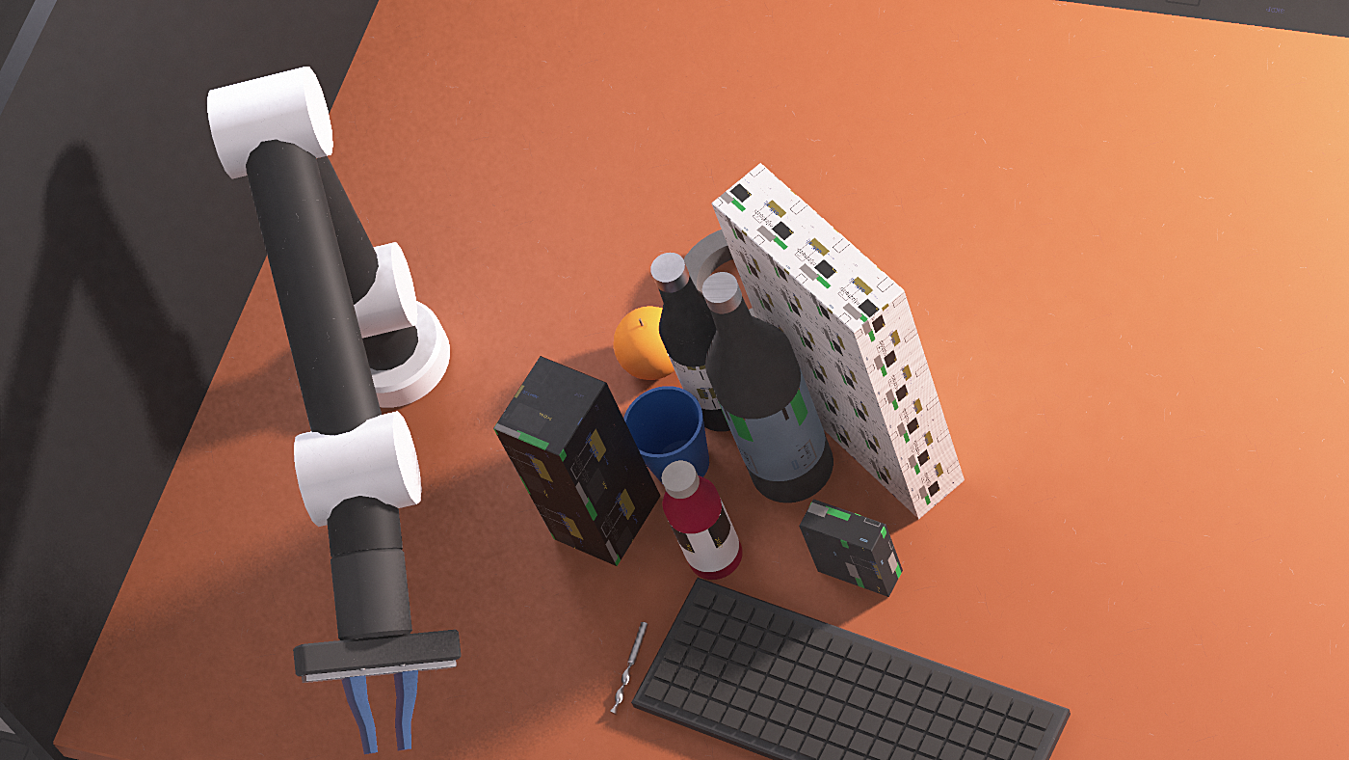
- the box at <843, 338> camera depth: 9.0 feet
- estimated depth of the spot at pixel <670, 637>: 9.6 feet
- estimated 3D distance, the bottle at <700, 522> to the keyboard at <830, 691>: 0.6 feet
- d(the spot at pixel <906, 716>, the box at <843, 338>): 1.1 feet
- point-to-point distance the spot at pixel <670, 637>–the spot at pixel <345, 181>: 2.1 feet
